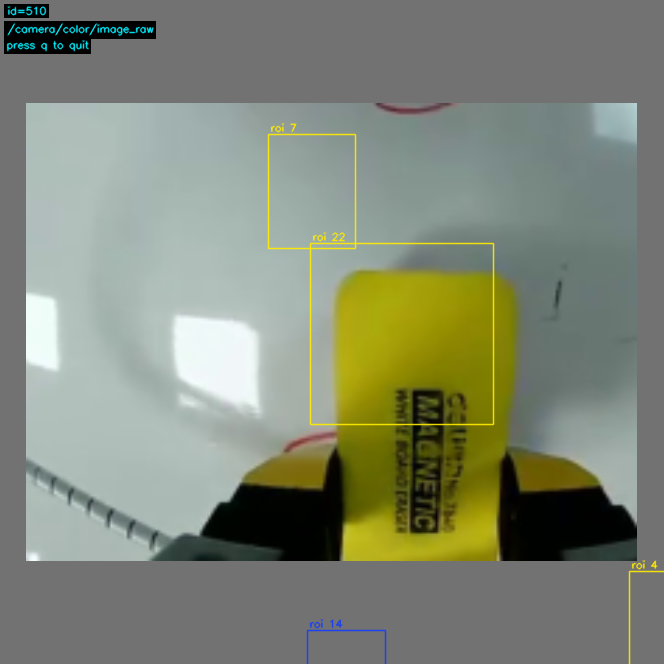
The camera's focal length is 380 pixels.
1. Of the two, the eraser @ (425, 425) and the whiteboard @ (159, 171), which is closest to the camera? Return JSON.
{"estimate": "eraser"}
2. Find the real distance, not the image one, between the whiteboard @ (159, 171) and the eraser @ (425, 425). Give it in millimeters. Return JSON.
{"estimate_mm": 162}
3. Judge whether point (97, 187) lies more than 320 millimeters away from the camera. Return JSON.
{"estimate": false}
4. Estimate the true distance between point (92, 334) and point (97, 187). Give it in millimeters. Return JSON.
{"estimate_mm": 77}
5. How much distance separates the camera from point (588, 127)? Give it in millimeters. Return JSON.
{"estimate_mm": 124}
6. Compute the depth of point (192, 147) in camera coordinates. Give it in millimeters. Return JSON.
{"estimate_mm": 158}
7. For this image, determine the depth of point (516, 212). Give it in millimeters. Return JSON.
{"estimate_mm": 137}
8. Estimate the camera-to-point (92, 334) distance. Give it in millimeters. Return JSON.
{"estimate_mm": 181}
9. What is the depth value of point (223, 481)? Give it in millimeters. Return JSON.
{"estimate_mm": 177}
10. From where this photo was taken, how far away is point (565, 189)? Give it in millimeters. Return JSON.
{"estimate_mm": 131}
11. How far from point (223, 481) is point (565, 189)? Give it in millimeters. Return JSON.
{"estimate_mm": 209}
